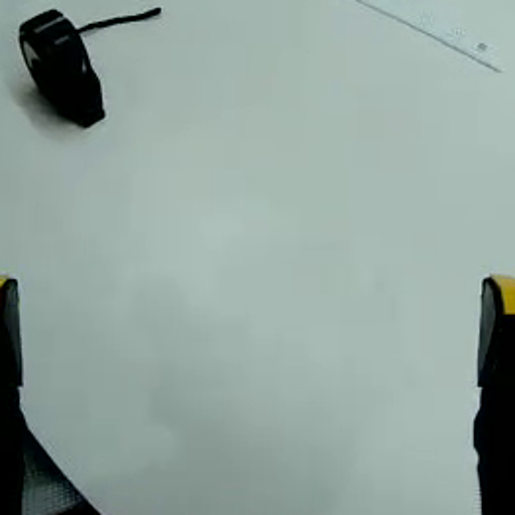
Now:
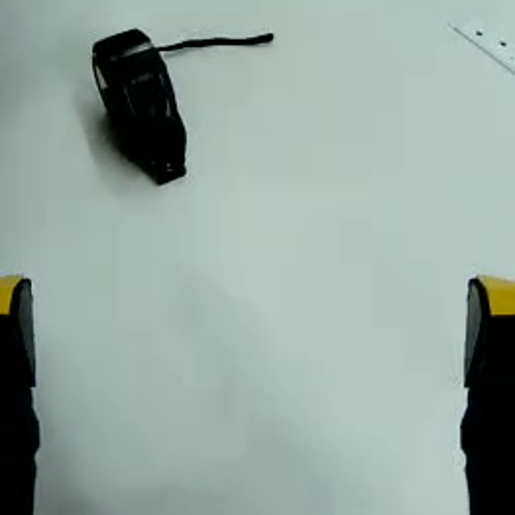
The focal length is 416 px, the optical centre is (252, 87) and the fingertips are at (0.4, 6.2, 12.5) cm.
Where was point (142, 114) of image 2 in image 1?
[63, 74]
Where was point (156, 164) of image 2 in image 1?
[79, 112]
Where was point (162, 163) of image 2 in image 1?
[84, 110]
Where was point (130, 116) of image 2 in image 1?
[56, 72]
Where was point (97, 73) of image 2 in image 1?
[24, 48]
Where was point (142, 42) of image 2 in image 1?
[58, 16]
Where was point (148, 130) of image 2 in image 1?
[70, 81]
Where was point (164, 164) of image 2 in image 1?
[85, 110]
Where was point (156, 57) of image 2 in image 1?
[70, 27]
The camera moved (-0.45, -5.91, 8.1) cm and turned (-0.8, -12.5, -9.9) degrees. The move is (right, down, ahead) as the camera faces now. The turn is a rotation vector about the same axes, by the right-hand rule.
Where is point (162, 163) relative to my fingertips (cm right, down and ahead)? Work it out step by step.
In image 1: (84, 110)
Lens distortion: small
Corrected for the turn = (84, 110) rotated by (0.8, 12.5, 9.9) degrees = (181, 83)
Parallax in y = 83 - 163 = -80 px
Pixels from centre = 83 - 87 = -4 px
Depth = (focal length · move down - pixels from centre · move ahead) / parallax = (416 · (-5.91) - (-4) · 8.1) / (-80) = (-2458.56 - (-32.4)) / (-80) = -2426.16 / (-80) = 30.3 cm
Right of the camera ≈ -6.8 cm
Down from the camera ≈ 5.7 cm
From the fingertips = (right, down, depth) - fingertips = (-6.8, 5.7, 30.3) - (0.4, 6.2, 12.5) = (-7.2, -0.5, 17.8) cm
Is that point where the fingertips would close? no
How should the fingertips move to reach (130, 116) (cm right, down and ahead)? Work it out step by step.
In image 1: (56, 72)
Lens distortion: too large to triangulate
Estimated depth ≈ 27.4 cm
Right of the camera ≈ -8.3 cm
Down from the camera ≈ 2.0 cm
From the fingertips = (right, down, depth) - fingertips = (-8.3, 2.0, 27.4) - (0.4, 6.2, 12.5) = (-8.7, -4.2, 14.9) cm
Is that point where the fingertips would close? no
